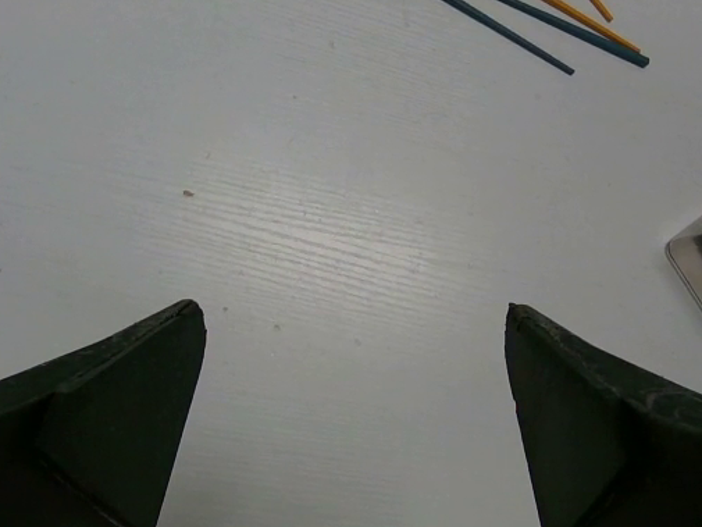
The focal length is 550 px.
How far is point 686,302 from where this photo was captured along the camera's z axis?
415 millimetres

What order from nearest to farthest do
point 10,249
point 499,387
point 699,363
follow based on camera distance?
point 10,249, point 499,387, point 699,363

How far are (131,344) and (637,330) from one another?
0.393 metres

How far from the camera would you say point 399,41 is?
41.0cm

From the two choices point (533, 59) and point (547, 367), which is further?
point (533, 59)

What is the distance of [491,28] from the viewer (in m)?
0.426

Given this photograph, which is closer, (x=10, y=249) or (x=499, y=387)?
(x=10, y=249)

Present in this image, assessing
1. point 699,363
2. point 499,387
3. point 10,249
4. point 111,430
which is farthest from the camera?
point 699,363

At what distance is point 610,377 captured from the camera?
0.294 ft

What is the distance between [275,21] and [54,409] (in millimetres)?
369

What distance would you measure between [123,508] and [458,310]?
0.299 metres

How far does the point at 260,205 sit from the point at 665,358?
32.0 cm

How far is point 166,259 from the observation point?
35.2cm

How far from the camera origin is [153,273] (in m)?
0.349

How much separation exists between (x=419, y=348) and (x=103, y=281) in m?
0.207

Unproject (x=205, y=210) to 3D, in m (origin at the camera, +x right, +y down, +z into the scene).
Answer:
(-0.096, -0.035, 0.362)

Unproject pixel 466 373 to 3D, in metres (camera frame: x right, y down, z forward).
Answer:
(0.079, 0.075, 0.373)

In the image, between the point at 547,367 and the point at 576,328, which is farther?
the point at 576,328

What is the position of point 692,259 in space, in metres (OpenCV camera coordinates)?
(0.273, -0.003, 0.421)

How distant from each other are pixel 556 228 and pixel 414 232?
112mm

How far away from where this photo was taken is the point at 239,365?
0.348m

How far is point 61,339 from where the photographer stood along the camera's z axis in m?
0.333

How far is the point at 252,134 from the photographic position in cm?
37.7
